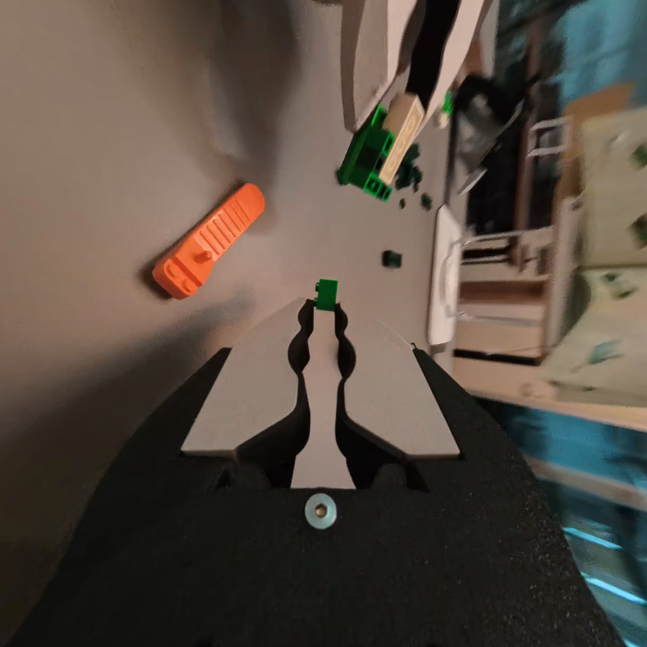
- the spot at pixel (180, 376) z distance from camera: 4.8 inches
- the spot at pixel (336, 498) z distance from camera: 2.0 inches
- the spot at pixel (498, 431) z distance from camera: 2.7 inches
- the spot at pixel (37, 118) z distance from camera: 3.3 inches
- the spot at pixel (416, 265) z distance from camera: 14.5 inches
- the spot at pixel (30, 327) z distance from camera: 3.3 inches
